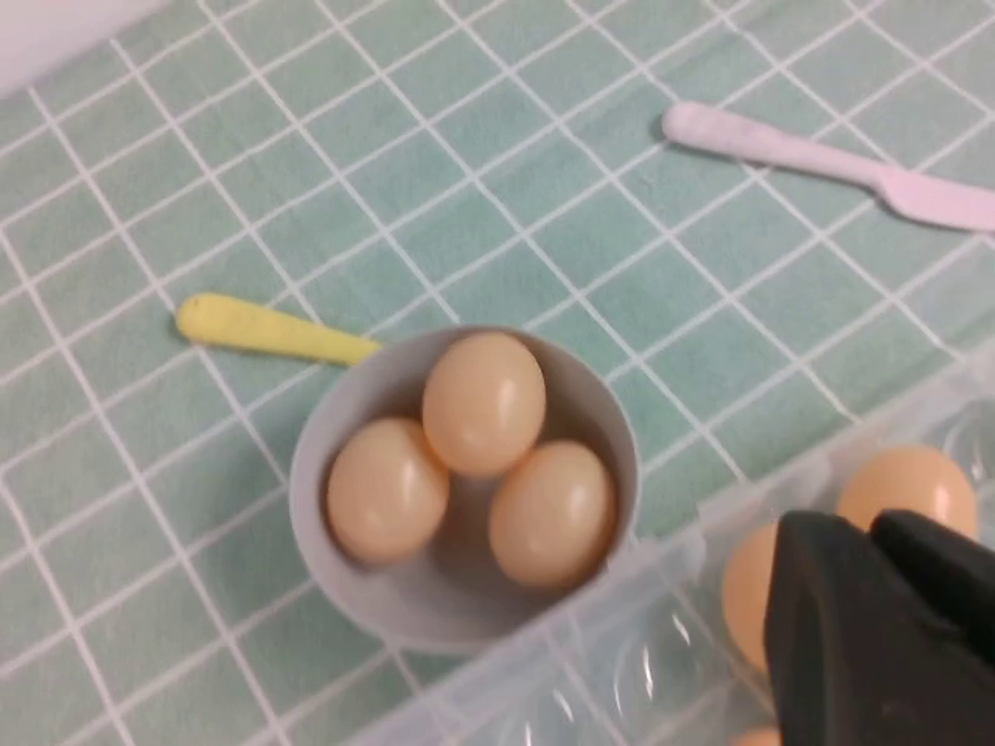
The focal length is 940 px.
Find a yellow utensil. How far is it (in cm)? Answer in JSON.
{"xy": [272, 330], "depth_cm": 42.2}
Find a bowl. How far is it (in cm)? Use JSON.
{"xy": [350, 583], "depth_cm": 33.4}
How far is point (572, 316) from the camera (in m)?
0.411
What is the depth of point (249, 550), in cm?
38.1
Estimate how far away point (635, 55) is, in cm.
47.9
